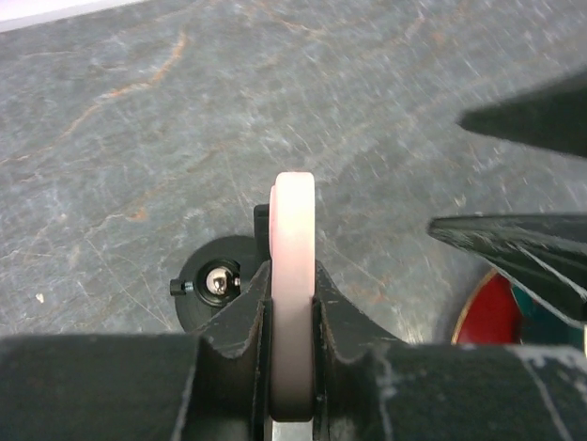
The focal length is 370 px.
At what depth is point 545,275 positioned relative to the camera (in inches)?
6.68

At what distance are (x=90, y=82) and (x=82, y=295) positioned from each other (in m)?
0.241

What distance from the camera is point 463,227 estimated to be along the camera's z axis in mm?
165

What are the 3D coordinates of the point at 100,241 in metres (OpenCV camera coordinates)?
(-0.200, 0.021, 0.380)

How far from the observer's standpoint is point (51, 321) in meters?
0.364

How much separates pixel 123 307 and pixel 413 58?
0.410m

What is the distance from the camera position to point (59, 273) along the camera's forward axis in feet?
1.228

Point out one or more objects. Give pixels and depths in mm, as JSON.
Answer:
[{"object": "phone", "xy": [295, 231], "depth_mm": 103}]

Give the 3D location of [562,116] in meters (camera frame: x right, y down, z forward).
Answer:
(0.130, -0.051, 0.175)

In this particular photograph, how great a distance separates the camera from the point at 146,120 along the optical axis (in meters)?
0.409

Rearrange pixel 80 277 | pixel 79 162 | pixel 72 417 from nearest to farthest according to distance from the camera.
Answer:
1. pixel 72 417
2. pixel 80 277
3. pixel 79 162

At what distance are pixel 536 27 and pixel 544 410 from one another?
52.4 centimetres

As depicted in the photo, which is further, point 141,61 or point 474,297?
point 141,61

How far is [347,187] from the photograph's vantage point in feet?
1.256

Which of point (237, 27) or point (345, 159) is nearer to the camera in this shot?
point (345, 159)

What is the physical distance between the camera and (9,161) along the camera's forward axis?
1.327 ft

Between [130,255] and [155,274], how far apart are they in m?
0.034

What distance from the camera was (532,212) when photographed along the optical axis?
37.0 centimetres
